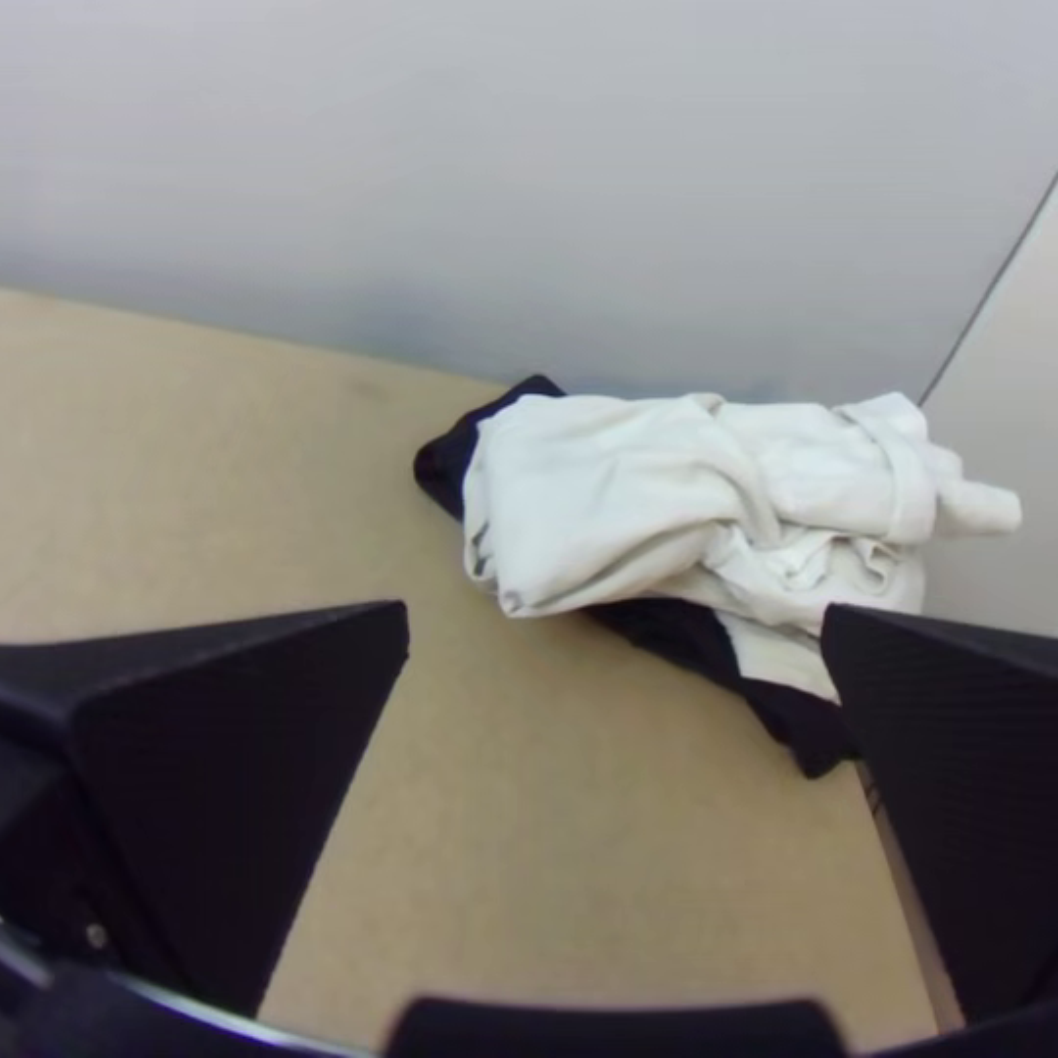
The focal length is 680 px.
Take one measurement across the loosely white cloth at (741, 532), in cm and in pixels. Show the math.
Actual size ≈ 15.5 cm
Edges: (741, 404), (741, 671)
Size in pixels = 671 − 404 = 267 px
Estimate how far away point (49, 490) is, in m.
0.288
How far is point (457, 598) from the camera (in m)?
0.364
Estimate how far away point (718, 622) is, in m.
0.368
